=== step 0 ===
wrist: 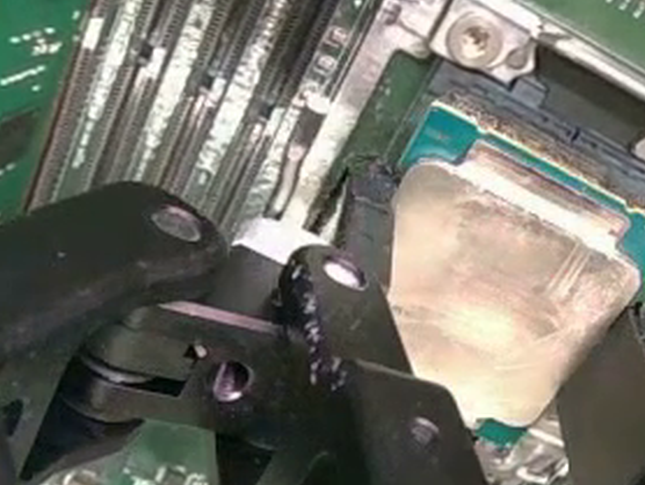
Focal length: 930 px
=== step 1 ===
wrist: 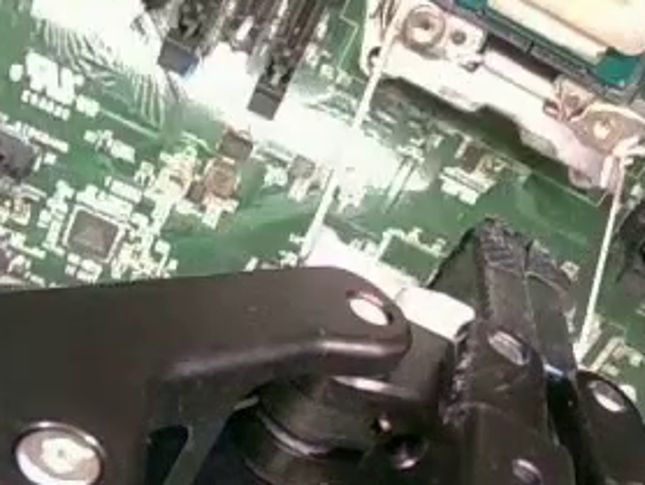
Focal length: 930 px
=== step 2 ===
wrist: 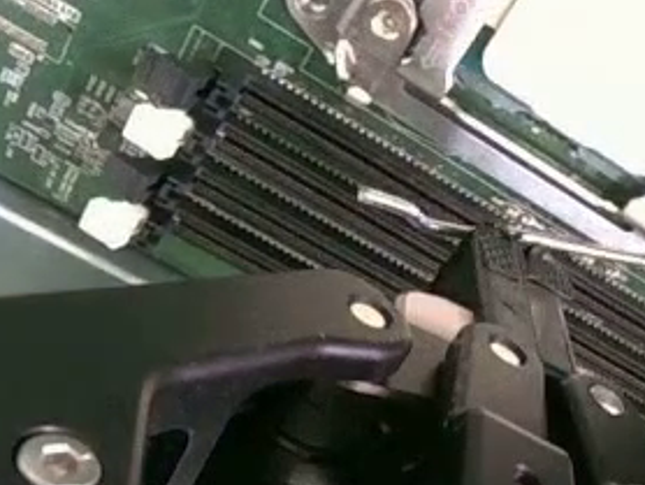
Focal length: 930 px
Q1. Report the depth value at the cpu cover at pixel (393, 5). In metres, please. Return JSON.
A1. {"estimate_m": 0.158}

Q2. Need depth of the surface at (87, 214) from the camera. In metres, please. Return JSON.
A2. {"estimate_m": 0.169}

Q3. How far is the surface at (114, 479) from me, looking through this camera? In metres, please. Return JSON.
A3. {"estimate_m": 0.072}

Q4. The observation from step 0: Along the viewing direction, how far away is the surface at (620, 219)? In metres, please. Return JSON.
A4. {"estimate_m": 0.141}

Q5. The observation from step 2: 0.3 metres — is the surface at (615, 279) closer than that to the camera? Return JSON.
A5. {"estimate": true}

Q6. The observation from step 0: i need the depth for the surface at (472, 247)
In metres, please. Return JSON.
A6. {"estimate_m": 0.141}

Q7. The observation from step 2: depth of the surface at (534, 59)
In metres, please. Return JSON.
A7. {"estimate_m": 0.155}

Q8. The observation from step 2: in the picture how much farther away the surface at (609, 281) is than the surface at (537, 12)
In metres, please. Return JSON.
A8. {"estimate_m": 0.030}

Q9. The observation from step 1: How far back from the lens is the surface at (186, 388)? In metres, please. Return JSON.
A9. {"estimate_m": 0.089}

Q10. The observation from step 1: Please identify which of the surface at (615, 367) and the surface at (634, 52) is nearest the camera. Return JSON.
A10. {"estimate": "surface at (634, 52)"}

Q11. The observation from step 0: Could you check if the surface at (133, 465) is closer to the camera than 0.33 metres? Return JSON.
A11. {"estimate": true}

